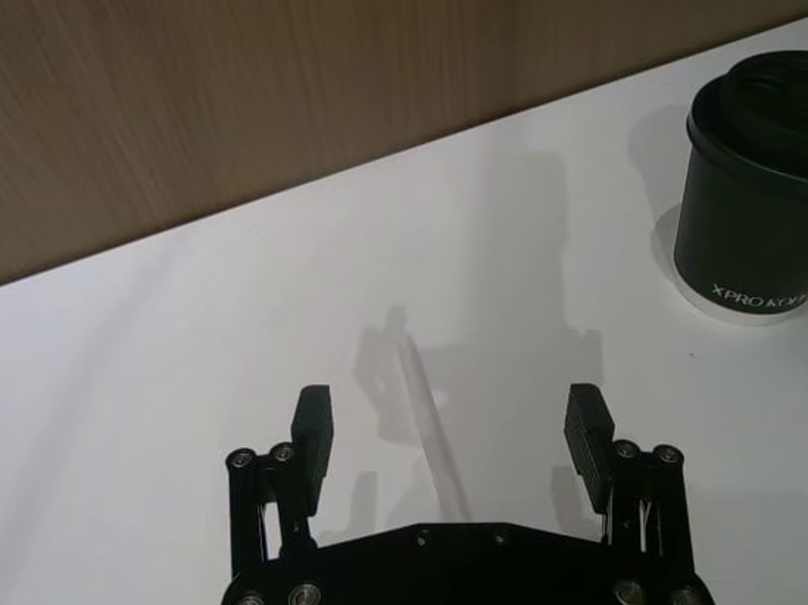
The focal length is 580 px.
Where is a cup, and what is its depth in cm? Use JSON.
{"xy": [794, 165], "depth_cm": 21.5}
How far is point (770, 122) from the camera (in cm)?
21.6
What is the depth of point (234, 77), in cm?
32.6
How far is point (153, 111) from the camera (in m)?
0.32
